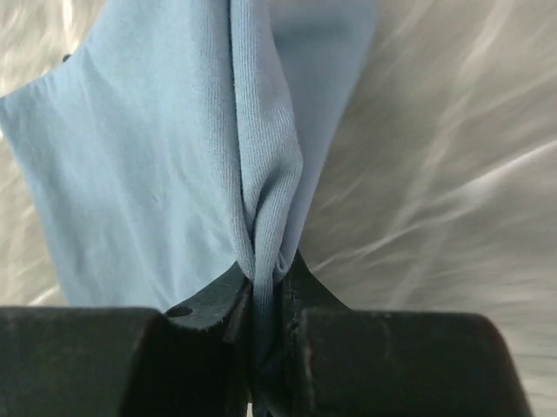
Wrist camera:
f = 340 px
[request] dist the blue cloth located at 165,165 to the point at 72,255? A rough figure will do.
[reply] roughly 133 mm
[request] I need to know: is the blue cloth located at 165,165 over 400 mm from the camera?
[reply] no
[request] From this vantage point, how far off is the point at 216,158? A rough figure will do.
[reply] Close to 108 mm.
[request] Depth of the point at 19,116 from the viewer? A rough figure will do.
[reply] That's 264 mm.
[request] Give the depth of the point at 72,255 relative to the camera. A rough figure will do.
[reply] Its depth is about 280 mm.
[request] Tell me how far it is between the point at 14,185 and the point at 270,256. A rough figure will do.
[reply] Around 292 mm.
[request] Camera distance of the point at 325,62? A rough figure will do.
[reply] The camera is 174 mm from the point at 325,62.
